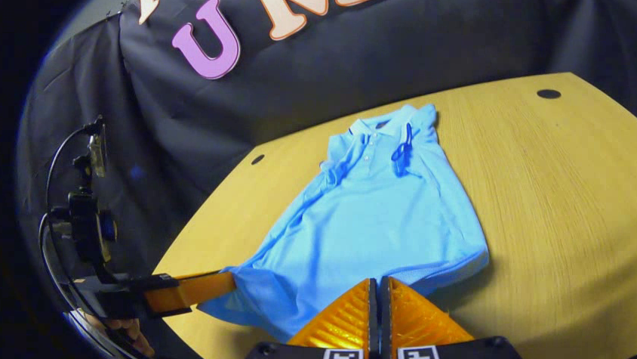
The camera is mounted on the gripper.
Along the optical axis, the spot at (x=217, y=227) is offset behind the shirt @ (x=370, y=225) by 209 millimetres.
Between the spot at (x=390, y=140) and the spot at (x=372, y=343), the one more in the foreground is the spot at (x=372, y=343).
Judging by eye, the spot at (x=218, y=290) is 199 millimetres from the camera.
The distance of the spot at (x=372, y=343) from the shirt @ (x=370, y=225) is about 230 millimetres.
The distance between the lens and the spot at (x=279, y=308) is 222 millimetres.
Of the spot at (x=289, y=233) and the spot at (x=359, y=327), the lower depth value goes to the spot at (x=359, y=327).
